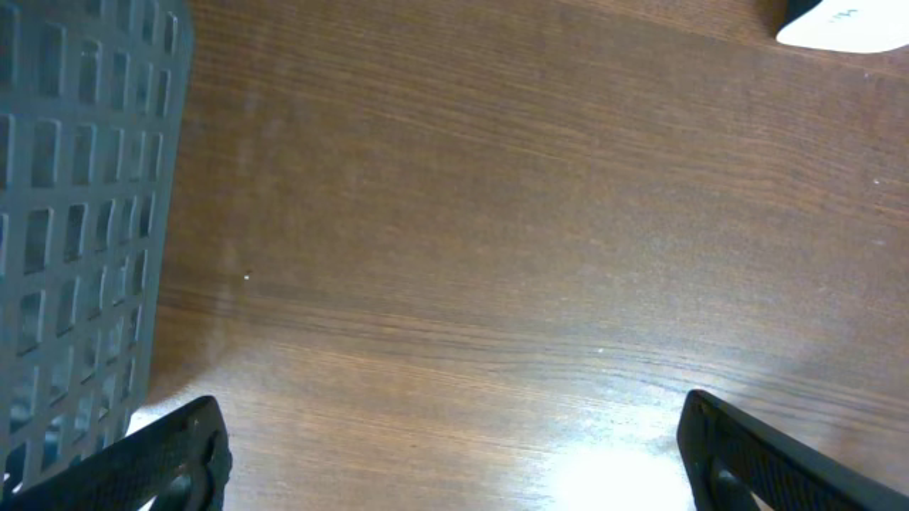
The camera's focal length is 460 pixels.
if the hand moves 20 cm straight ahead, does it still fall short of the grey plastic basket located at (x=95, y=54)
no
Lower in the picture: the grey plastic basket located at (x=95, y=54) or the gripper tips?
the gripper tips
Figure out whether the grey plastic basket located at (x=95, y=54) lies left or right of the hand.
left
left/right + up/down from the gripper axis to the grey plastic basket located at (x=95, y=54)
left 16.9 cm, then up 6.3 cm
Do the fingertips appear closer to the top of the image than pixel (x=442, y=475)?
yes
